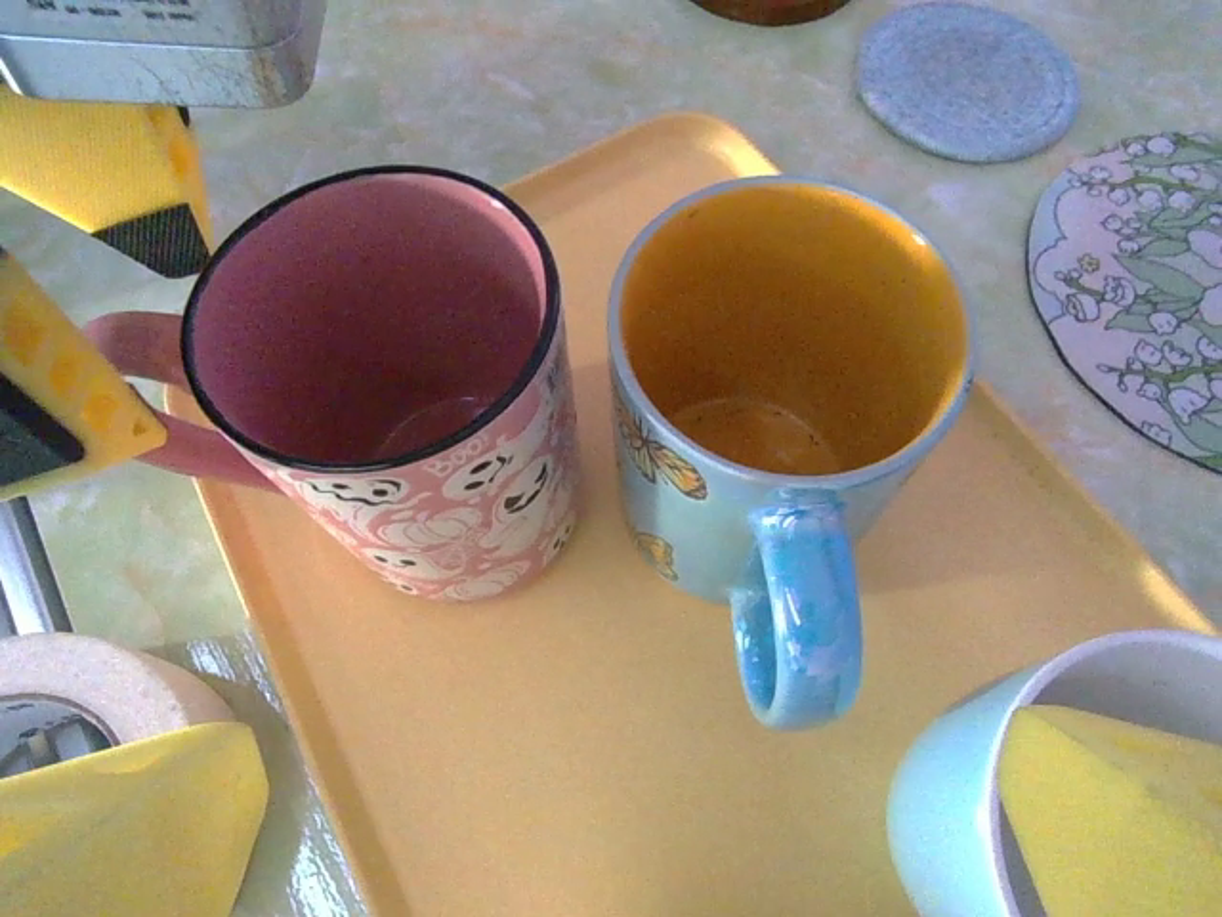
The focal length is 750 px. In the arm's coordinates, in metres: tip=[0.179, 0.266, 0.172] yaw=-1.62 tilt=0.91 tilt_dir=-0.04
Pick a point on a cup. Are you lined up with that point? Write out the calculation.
Cup: at (367, 342)
Where the gripper would land if lowered straight down: (641, 804)
Offset right in the image ≈ -0.082 m
Offset up in the image ≈ 0.132 m
Image right, in the arm's axes = (cos(yaw), sin(yaw)) = (cos(-1.62), sin(-1.62)) = (-0.049, -0.999)
Image up, in the arm's axes = (-sin(yaw), cos(yaw)) = (0.999, -0.049)
Move = offset right × image right + offset up × image up = -0.082 × (-0.049, -0.999) + 0.132 × (0.999, -0.049) = (0.136, 0.075) m
Goal = tip + move = (0.179, 0.266) + (0.136, 0.075) = (0.315, 0.341) m
Length of the move = √(0.136² + 0.075²) = 0.155 m
Lined up (within 0.02 m)? 0.155 ≥ 0.02, so no
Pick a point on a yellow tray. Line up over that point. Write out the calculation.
Yellow tray: at (548, 749)
Where the gripper would land if lowered straight down: (641, 804)
Offset right in the image ≈ -0.029 m
Offset up in the image ≈ 0.017 m
Image right, in the arm's axes = (cos(yaw), sin(yaw)) = (cos(-1.62), sin(-1.62)) = (-0.049, -0.999)
Image up, in the arm's axes = (-sin(yaw), cos(yaw)) = (0.999, -0.049)
Move = offset right × image right + offset up × image up = -0.029 × (-0.049, -0.999) + 0.017 × (0.999, -0.049) = (0.018, 0.028) m
Goal = tip + move = (0.179, 0.266) + (0.018, 0.028) = (0.197, 0.294) m
Length of the move = √(0.018² + 0.028²) = 0.033 m
Lined up to begin with (within 0.02 m)? 0.033 ≥ 0.02, so no
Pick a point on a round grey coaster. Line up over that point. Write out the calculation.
Round grey coaster: at (965, 81)
Where the gripper would land if lowered straight down: (641, 804)
Offset right in the image ≈ 0.170 m
Offset up in the image ≈ 0.315 m
Image right, in the arm's axes = (cos(yaw), sin(yaw)) = (cos(-1.62), sin(-1.62)) = (-0.049, -0.999)
Image up, in the arm's axes = (-sin(yaw), cos(yaw)) = (0.999, -0.049)
Move = offset right × image right + offset up × image up = 0.170 × (-0.049, -0.999) + 0.315 × (0.999, -0.049) = (0.306, -0.185) m
Goal = tip + move = (0.179, 0.266) + (0.306, -0.185) = (0.485, 0.081) m
Length of the move = √(0.306² + (-0.185)²) = 0.358 m
Lined up to begin with (within 0.02 m)? 0.358 ≥ 0.02, so no
